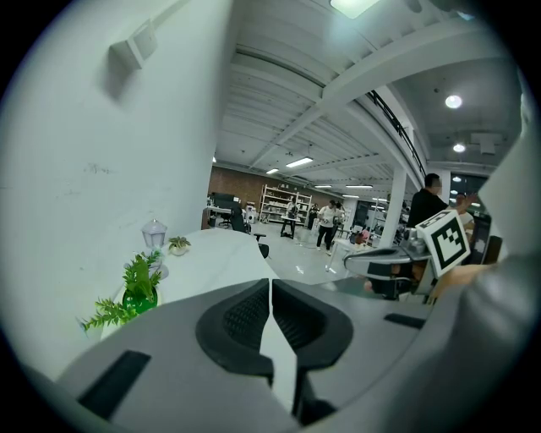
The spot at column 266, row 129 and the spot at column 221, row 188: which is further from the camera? spot at column 221, row 188
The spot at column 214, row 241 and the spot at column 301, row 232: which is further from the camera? spot at column 301, row 232
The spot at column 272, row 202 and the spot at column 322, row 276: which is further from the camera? spot at column 272, row 202
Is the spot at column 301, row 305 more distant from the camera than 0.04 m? yes
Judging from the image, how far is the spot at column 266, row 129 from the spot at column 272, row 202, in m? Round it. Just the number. 2.9
